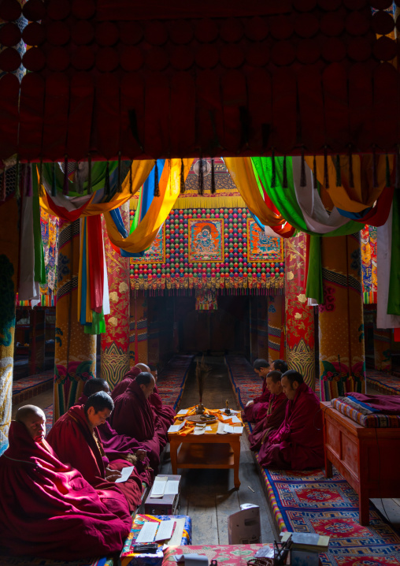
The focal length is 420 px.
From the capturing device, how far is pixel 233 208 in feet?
29.4

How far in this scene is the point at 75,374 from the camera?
17.3 ft

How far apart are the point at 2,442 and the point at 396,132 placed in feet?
11.1

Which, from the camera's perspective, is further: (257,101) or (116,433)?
(116,433)

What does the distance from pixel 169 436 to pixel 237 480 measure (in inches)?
34.7

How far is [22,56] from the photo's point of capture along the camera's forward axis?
2.97m

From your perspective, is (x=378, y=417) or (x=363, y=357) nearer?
(x=378, y=417)

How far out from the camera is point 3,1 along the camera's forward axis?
2840mm

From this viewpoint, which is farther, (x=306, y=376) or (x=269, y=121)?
(x=306, y=376)

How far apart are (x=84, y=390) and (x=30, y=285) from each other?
1984 mm

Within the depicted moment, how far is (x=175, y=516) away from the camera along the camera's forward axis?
323 cm

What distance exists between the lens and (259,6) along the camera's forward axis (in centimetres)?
275

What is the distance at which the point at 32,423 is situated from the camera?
2.78m

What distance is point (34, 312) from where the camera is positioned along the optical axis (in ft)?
40.7

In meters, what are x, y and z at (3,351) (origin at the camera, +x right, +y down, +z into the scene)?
(-1.40, 0.49, 3.00)

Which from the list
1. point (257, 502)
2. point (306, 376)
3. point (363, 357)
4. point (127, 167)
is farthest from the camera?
point (306, 376)

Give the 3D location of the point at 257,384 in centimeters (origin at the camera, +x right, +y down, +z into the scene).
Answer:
(140, 248, 1035)

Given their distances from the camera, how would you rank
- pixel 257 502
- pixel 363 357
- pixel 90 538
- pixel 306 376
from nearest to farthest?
pixel 90 538, pixel 257 502, pixel 363 357, pixel 306 376

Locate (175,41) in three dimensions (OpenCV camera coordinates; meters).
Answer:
(-0.16, -1.58, 2.75)

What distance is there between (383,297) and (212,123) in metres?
1.77

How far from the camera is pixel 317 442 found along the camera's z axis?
4605mm

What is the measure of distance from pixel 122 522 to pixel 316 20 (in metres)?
3.60

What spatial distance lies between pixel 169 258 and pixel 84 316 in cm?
437
